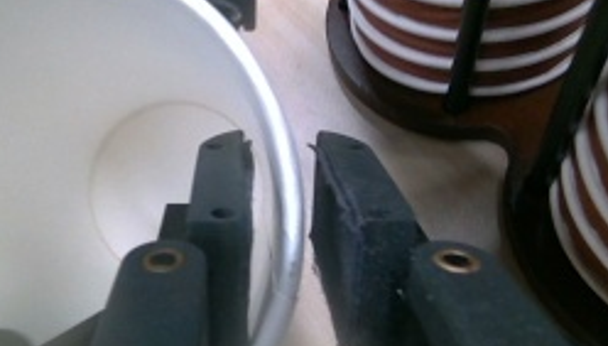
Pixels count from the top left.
Can you see whether the point at (278, 47) or the point at (459, 173) is farther from the camera? -> the point at (278, 47)
Which object, the point at (511, 47) or the point at (440, 278), has more distance to the camera? -> the point at (511, 47)
is the point at (533, 253) further away than 0.4 meters from cam
Return a boolean. -> false
